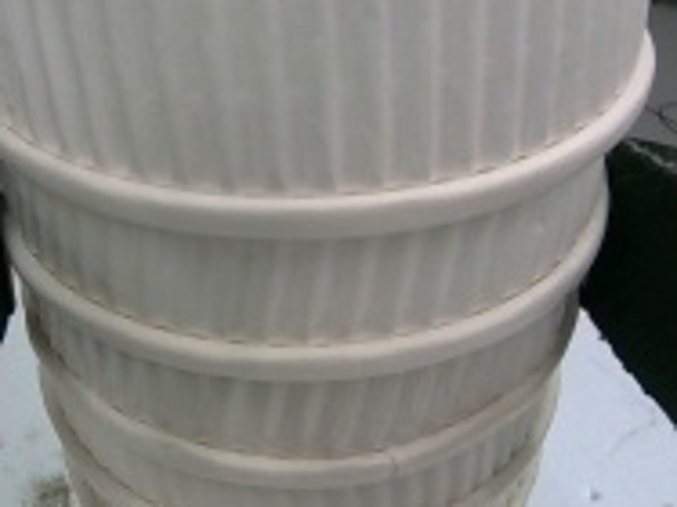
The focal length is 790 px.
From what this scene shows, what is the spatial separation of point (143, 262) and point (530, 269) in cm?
4.1

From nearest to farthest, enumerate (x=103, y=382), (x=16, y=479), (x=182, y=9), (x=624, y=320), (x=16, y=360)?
(x=182, y=9)
(x=103, y=382)
(x=624, y=320)
(x=16, y=479)
(x=16, y=360)

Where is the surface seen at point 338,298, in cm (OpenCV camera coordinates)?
(0.0, 0.4, 7.6)

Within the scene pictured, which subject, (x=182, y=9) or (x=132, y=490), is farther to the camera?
(x=132, y=490)

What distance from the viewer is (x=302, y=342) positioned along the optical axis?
79 millimetres

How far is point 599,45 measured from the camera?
78 millimetres

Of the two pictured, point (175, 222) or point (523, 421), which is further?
point (523, 421)

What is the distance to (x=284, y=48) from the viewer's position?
0.06 metres

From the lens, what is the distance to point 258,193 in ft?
0.23

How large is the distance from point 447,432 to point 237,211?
0.04 metres

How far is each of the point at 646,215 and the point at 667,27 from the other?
275.2 cm

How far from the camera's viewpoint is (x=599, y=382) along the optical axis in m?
0.46

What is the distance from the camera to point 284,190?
69 mm

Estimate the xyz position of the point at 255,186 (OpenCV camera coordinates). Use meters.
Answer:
(-0.007, -0.006, 0.069)

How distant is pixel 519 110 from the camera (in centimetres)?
7.4

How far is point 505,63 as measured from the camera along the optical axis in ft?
0.23

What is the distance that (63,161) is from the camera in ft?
0.24

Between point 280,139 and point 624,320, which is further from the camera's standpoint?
point 624,320

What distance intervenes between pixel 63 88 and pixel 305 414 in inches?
1.64

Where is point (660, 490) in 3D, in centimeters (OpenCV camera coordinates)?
(15.5, 11.5, 40.9)

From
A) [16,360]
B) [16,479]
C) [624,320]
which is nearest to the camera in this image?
[624,320]

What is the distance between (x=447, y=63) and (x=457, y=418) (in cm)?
4.4
